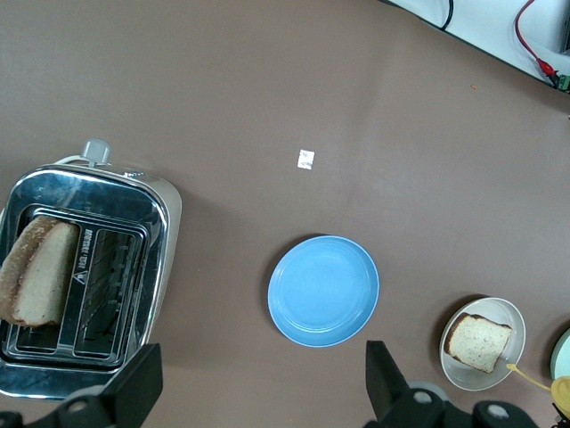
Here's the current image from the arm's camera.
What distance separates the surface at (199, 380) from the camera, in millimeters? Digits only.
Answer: 586
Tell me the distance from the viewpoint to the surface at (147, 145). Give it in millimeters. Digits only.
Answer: 514
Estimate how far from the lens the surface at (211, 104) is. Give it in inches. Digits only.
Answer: 20.7
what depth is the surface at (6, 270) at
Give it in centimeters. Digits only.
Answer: 28.8
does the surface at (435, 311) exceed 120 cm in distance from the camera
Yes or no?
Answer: no
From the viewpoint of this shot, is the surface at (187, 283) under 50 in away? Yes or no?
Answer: yes
